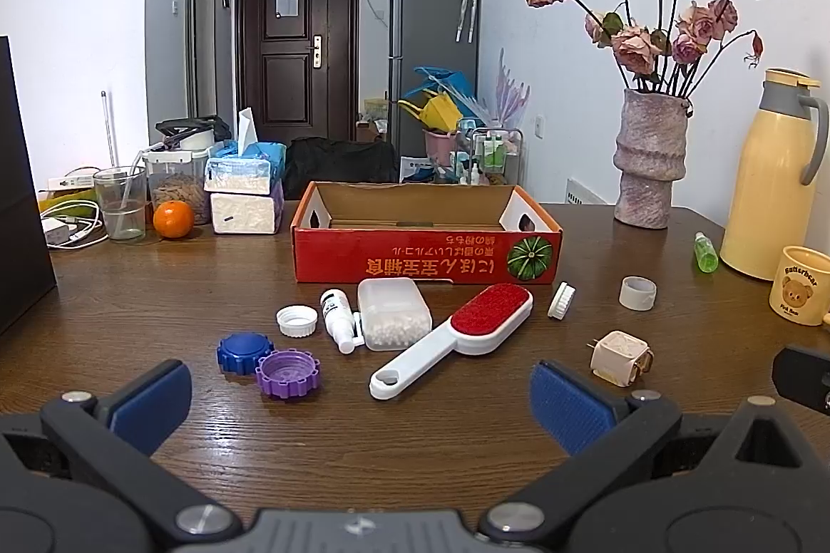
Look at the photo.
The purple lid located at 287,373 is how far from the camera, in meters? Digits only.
0.456

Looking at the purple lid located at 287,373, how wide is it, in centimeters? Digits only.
5.3

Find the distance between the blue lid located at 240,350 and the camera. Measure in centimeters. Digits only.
47.0

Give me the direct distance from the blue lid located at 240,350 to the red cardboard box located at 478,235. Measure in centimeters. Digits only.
30.7

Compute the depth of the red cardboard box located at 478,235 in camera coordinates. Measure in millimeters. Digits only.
620

